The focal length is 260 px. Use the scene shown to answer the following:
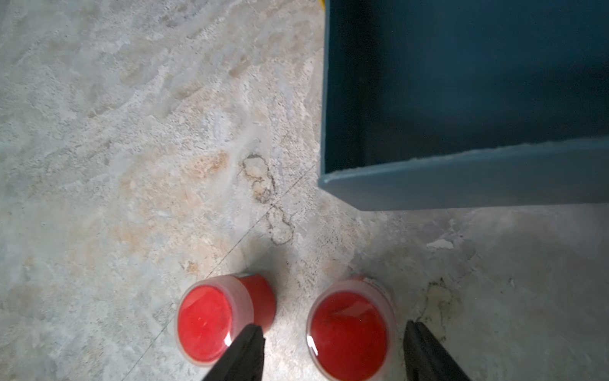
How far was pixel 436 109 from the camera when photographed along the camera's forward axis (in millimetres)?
121

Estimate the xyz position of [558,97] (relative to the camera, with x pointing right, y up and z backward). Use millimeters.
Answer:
(112, 38, -103)

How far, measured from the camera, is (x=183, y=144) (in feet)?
0.595

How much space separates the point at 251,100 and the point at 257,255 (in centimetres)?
9.0

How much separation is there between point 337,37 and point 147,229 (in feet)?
0.533

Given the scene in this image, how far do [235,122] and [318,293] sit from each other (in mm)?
109

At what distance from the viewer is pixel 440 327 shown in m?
0.108

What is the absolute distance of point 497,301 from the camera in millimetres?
102

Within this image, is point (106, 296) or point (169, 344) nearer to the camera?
point (169, 344)

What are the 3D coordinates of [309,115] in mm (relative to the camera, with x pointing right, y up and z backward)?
(4, 41, -150)

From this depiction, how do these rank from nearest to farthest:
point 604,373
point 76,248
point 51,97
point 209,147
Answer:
point 604,373 → point 209,147 → point 76,248 → point 51,97

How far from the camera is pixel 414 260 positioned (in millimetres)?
116

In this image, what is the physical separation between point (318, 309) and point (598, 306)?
0.356 feet

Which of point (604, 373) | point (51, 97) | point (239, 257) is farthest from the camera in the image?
point (51, 97)

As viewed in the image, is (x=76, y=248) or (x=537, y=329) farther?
(x=76, y=248)

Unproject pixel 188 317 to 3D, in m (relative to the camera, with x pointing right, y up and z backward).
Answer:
(-0.049, -0.051, -0.115)

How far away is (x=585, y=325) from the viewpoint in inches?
3.53

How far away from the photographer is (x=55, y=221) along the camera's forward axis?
21.3 cm

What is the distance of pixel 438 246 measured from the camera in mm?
113

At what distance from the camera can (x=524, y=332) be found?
9.6 centimetres

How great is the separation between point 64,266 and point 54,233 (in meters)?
0.029

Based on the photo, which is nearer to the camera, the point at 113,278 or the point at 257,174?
the point at 257,174

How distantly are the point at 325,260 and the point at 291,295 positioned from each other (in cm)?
2.5
